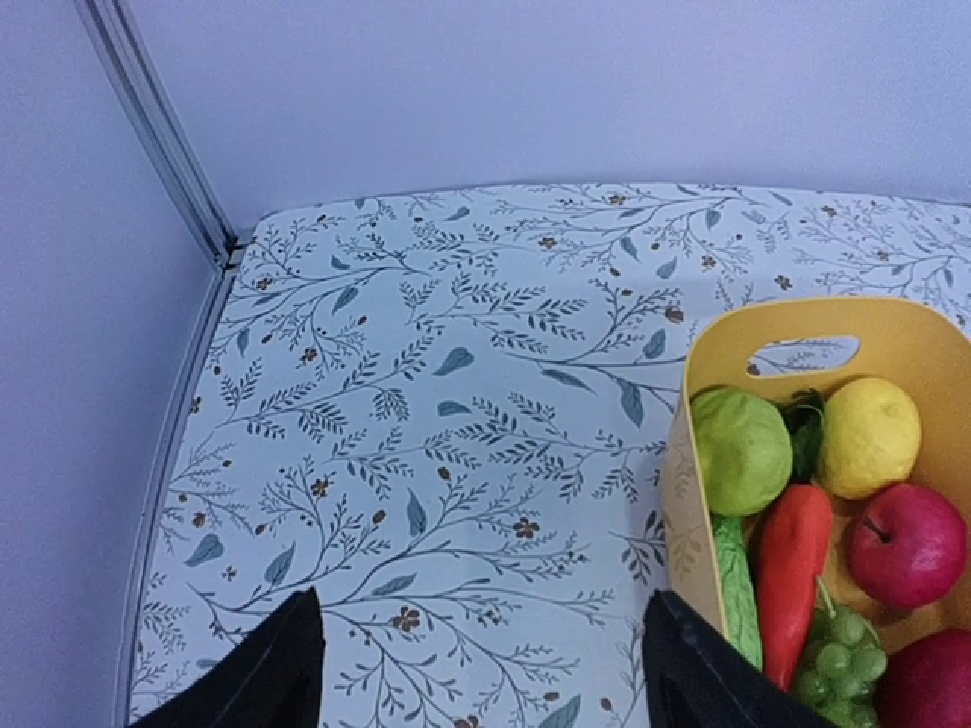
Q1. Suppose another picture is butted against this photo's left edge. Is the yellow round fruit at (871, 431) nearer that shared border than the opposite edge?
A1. No.

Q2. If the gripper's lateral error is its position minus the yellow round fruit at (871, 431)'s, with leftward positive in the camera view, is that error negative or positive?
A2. Positive.

